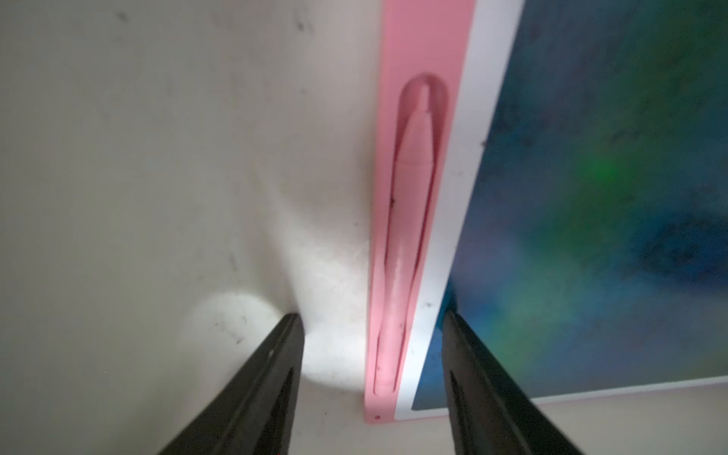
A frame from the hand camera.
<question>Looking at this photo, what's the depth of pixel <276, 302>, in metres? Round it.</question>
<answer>0.09 m.</answer>
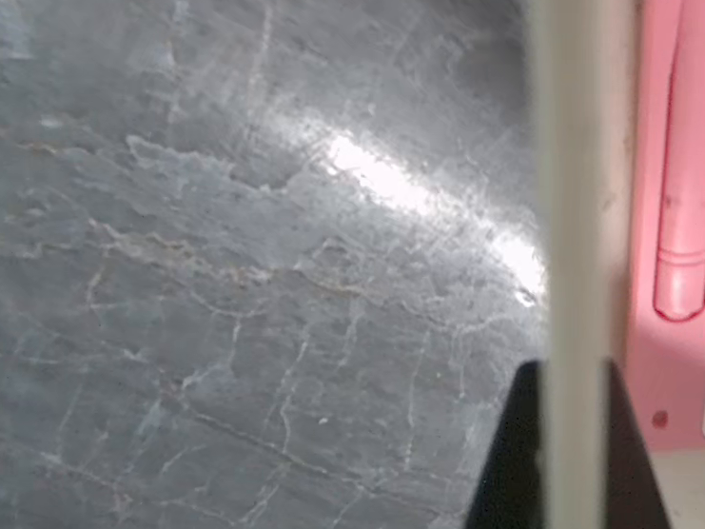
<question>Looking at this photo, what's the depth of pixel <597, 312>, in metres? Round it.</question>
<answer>0.12 m.</answer>
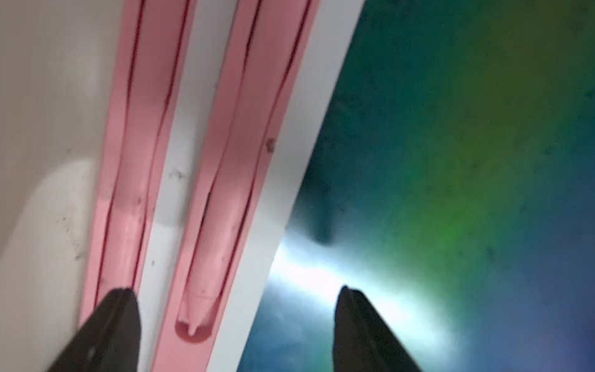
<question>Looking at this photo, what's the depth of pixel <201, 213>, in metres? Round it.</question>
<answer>0.11 m.</answer>
